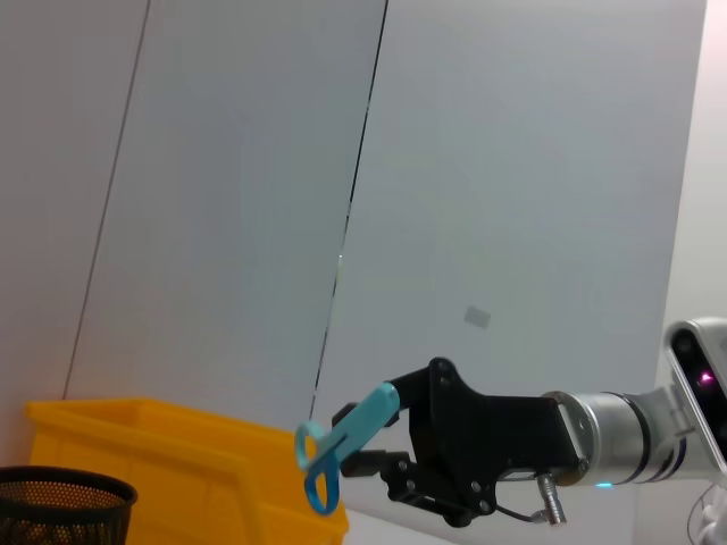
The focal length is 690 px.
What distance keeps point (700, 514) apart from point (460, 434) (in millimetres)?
1817

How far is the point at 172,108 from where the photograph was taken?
63.1 centimetres

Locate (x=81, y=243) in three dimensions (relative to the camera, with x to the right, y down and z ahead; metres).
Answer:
(-0.220, -0.026, 0.558)

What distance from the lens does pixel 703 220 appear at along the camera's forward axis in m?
2.339

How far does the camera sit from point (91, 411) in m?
0.568

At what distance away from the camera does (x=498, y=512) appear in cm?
81.9

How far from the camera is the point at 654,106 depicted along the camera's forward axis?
0.817m

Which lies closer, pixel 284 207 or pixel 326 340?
pixel 284 207

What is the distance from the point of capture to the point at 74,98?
53.4 cm

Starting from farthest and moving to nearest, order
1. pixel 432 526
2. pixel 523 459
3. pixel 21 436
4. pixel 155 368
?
pixel 432 526 → pixel 155 368 → pixel 21 436 → pixel 523 459

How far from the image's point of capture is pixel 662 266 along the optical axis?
0.788 metres

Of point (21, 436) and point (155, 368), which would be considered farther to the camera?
point (155, 368)

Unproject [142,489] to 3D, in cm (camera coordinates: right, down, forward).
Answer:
(-14.6, 14.7, 47.8)

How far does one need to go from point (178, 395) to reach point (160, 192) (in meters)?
0.205

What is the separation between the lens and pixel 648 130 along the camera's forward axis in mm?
816

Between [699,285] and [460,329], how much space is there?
5.798 ft

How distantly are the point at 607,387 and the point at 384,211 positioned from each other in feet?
1.165

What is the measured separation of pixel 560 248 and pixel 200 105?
1.472 feet

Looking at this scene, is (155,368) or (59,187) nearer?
(59,187)

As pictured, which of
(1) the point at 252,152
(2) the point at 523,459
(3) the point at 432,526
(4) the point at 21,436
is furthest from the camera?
(3) the point at 432,526

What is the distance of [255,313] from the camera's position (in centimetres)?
79.2

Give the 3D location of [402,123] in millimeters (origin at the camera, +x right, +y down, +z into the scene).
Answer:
(63, -207, 940)

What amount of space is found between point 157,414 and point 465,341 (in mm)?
395
